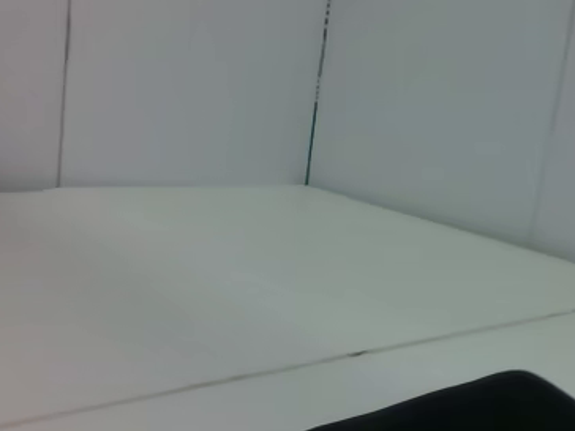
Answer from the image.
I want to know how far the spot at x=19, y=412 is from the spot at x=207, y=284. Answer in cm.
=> ~29.9 centimetres
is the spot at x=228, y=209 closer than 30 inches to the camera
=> nope
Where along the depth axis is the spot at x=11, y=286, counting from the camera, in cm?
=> It's about 73.9 centimetres away.
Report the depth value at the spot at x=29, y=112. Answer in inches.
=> Its depth is about 42.7 inches.
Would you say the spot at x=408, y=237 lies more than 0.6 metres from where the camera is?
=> yep
